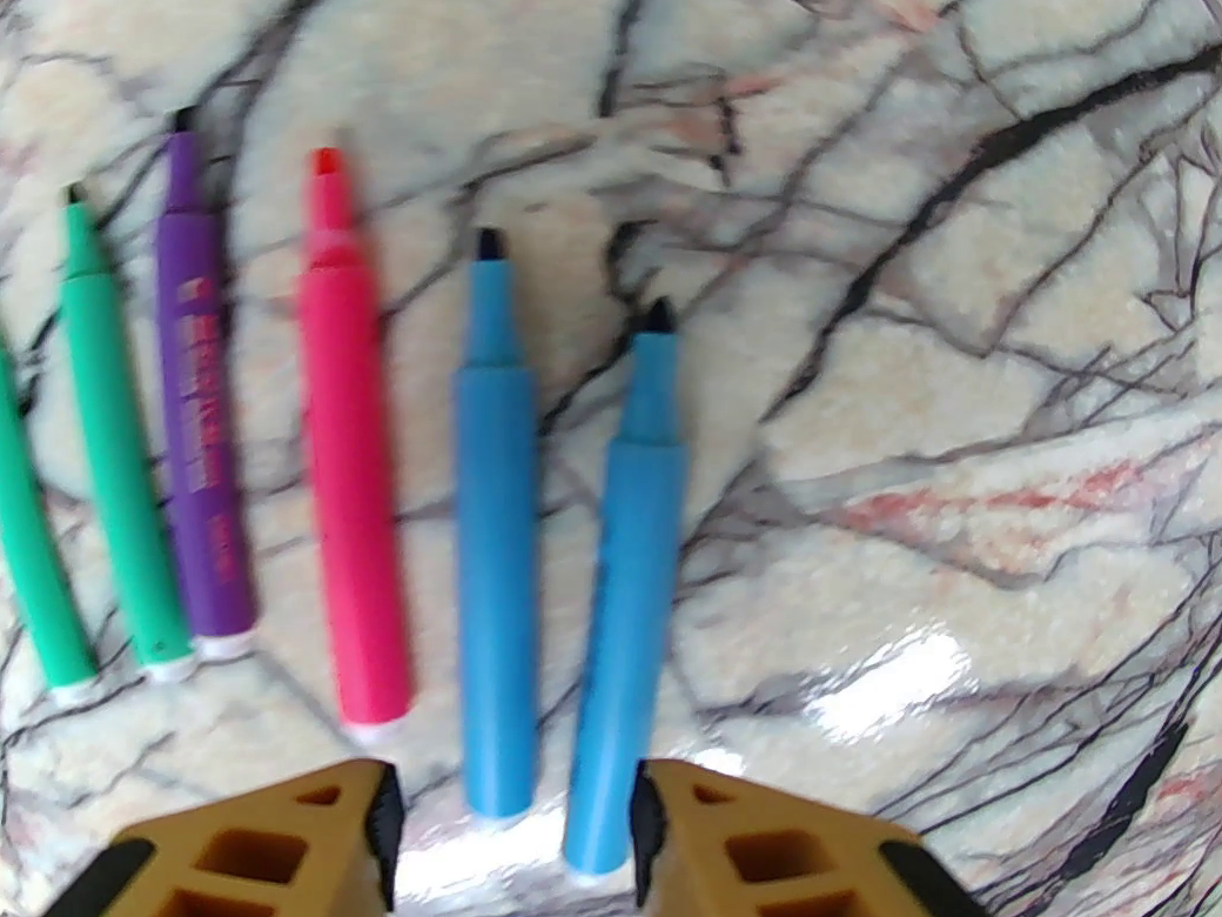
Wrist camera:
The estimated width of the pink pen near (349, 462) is 1.7 cm.
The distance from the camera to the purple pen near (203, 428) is 15.7 cm.
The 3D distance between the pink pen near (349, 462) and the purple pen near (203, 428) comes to 3.5 cm.
